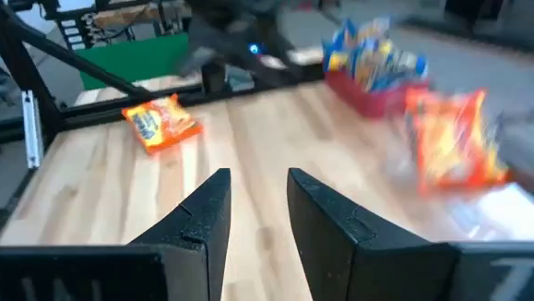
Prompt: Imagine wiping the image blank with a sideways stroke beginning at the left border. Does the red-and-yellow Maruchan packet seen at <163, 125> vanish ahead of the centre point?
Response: yes

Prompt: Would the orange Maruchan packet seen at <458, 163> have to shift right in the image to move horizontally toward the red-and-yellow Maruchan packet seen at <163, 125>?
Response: no

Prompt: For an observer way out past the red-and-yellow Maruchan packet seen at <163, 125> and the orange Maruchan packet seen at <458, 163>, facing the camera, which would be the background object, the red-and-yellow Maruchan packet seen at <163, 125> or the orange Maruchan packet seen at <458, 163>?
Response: the orange Maruchan packet

